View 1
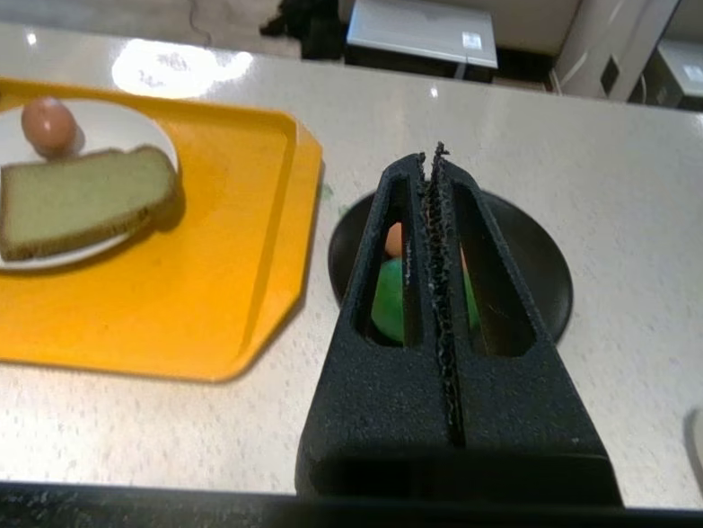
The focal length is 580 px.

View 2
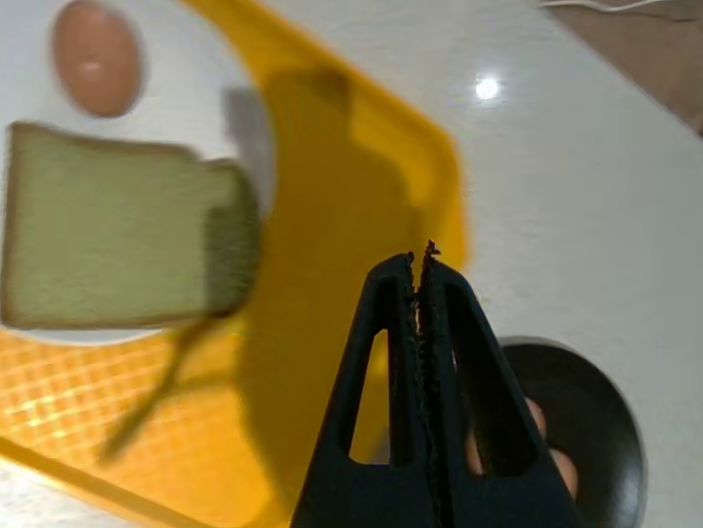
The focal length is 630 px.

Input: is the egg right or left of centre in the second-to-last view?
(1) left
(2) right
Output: (1) left
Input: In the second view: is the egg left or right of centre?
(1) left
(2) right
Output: (1) left
